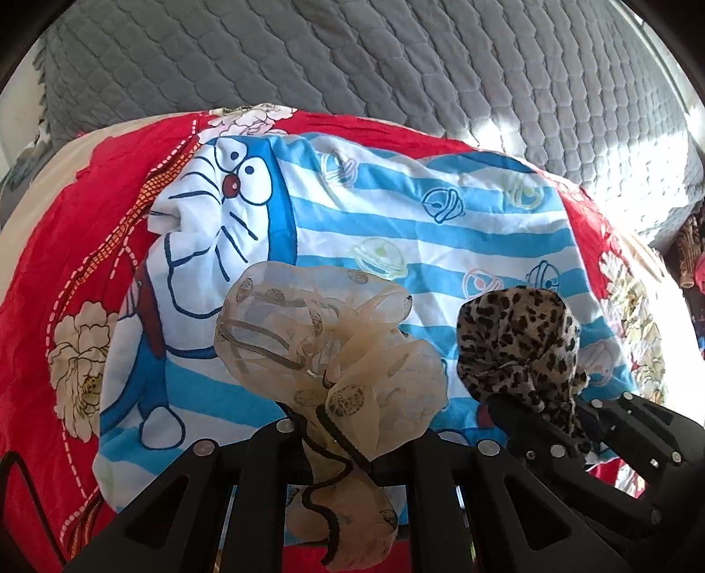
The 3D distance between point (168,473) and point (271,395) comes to 0.042m.
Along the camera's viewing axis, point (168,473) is 0.051m out.
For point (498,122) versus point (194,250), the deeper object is point (498,122).
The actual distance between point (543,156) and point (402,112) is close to 0.252m.
